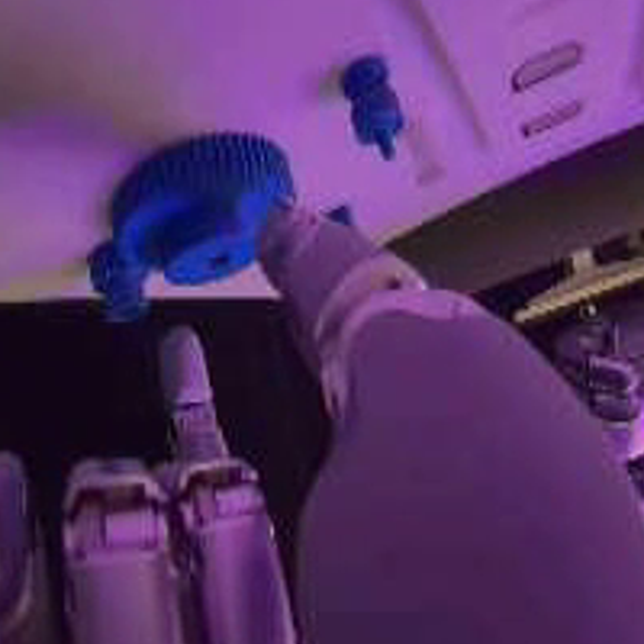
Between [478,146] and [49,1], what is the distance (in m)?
0.16

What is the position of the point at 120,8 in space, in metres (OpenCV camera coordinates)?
(-0.036, -0.048, 0.070)

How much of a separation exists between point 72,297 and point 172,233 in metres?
0.07

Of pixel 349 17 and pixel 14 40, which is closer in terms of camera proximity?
pixel 14 40

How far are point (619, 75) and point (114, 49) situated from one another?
0.16 meters

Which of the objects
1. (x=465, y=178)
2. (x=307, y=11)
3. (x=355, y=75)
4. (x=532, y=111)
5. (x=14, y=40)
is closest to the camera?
(x=14, y=40)

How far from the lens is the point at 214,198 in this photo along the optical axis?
121 mm

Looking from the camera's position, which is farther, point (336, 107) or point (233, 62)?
point (336, 107)

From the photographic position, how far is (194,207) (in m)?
0.12

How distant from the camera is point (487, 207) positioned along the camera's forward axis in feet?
0.88

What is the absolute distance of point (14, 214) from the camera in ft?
0.34

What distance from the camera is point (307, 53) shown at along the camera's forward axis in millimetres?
102

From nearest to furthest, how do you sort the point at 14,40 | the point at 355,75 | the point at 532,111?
the point at 14,40 → the point at 355,75 → the point at 532,111

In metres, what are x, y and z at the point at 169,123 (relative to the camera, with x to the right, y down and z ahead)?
(-0.039, -0.042, 0.106)

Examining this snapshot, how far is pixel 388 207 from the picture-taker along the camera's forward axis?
0.22 m

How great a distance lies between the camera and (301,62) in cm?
10.5

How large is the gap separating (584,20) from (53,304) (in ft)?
0.68

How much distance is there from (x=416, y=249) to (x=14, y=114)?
264 millimetres

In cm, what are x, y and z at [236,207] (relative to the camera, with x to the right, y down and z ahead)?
(-2.4, -2.7, 12.5)

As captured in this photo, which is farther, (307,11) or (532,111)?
(532,111)

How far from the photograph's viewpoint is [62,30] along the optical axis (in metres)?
0.07

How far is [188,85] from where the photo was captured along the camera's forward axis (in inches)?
3.81

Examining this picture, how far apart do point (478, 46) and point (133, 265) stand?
0.380 feet
